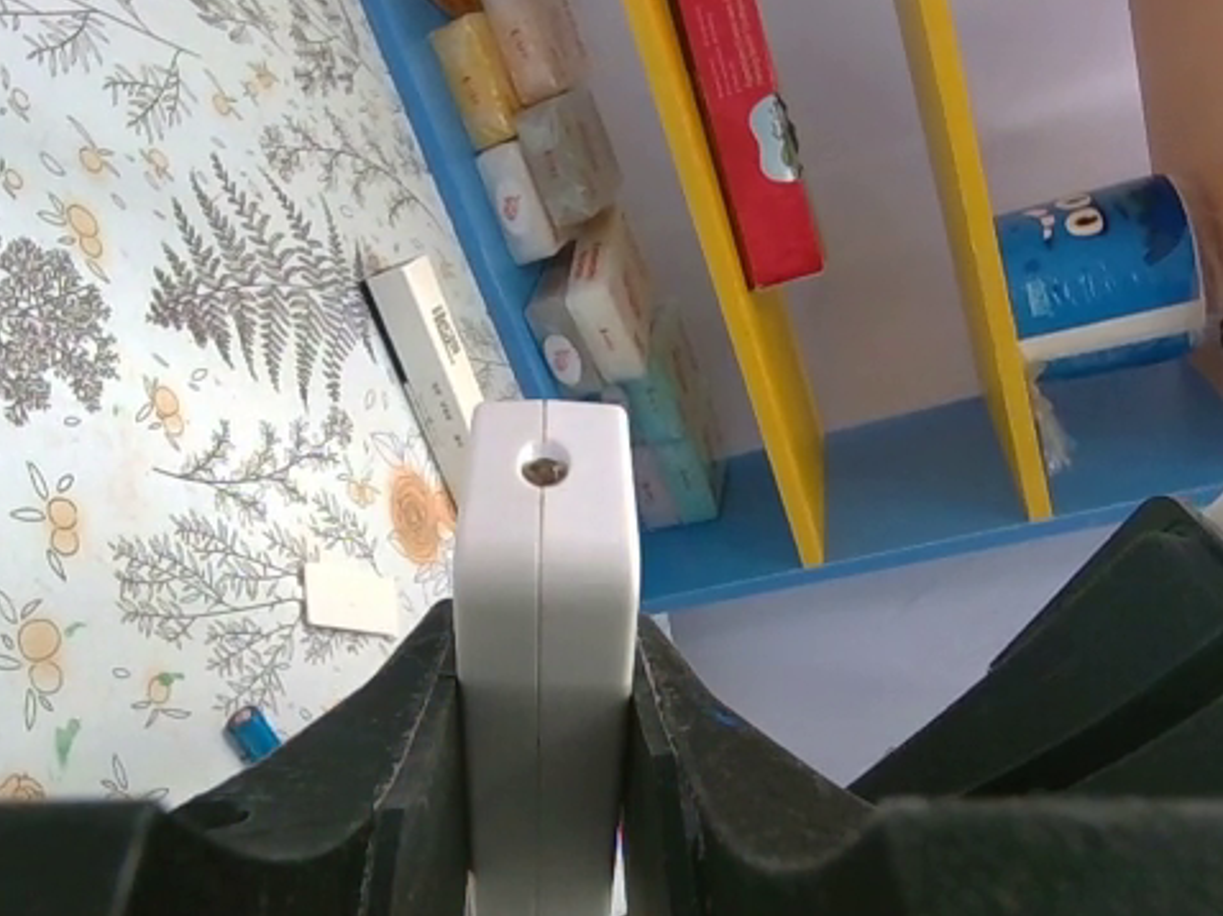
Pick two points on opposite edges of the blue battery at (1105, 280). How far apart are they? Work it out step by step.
True span ~ 10.2 cm
Edges: (1084, 196), (1127, 367)
Span in the image = sqrt((1127 - 1084)**2 + (367 - 196)**2) = 176 px
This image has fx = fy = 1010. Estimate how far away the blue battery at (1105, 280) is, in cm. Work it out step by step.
Distance = focal length * true span / span in the image = 1010 * 10.2 / 176 = 58.5 cm
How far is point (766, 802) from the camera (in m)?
0.08
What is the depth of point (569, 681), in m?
0.11
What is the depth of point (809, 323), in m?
0.80
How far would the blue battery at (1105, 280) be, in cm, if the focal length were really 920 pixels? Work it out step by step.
Distance = focal length * true span / span in the image = 920 * 10.2 / 176 = 53.3 cm
